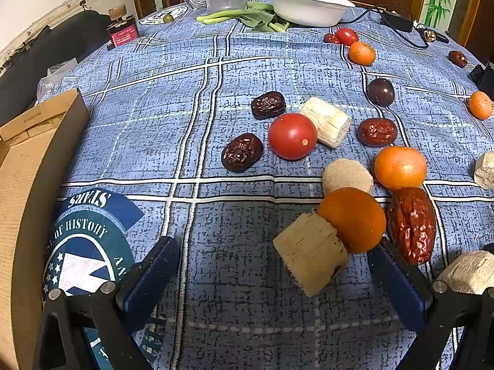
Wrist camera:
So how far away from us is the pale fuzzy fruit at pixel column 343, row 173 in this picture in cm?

12

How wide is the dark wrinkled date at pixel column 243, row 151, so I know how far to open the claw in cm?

2

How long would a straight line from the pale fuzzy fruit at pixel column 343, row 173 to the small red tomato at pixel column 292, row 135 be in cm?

4

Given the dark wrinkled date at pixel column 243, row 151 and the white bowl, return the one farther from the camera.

white bowl

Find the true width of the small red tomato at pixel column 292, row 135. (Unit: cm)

3

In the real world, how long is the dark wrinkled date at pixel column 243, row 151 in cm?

3

